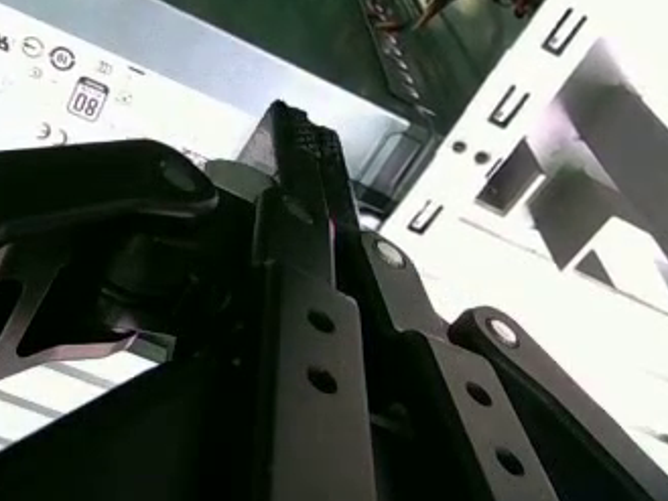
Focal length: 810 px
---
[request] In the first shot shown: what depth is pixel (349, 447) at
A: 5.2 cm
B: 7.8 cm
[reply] B
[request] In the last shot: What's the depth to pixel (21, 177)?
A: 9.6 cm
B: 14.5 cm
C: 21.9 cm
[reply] A
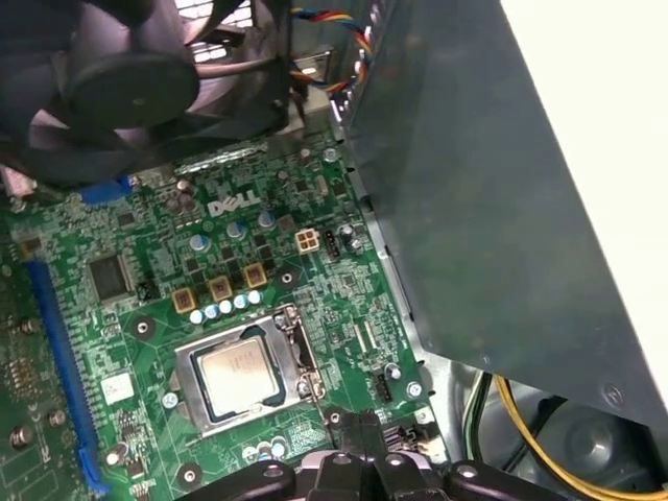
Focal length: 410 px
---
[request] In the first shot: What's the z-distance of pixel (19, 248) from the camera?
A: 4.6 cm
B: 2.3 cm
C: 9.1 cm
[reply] C
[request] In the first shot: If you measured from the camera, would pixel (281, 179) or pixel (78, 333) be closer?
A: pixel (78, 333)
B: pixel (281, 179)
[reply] A
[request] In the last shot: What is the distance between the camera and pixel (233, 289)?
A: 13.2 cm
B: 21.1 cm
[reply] B
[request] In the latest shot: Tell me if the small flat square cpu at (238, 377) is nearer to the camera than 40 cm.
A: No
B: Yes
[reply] B
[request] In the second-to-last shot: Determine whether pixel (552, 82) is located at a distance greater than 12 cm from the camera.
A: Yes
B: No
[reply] A
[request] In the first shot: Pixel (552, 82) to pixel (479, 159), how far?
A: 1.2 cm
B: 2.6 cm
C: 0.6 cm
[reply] B
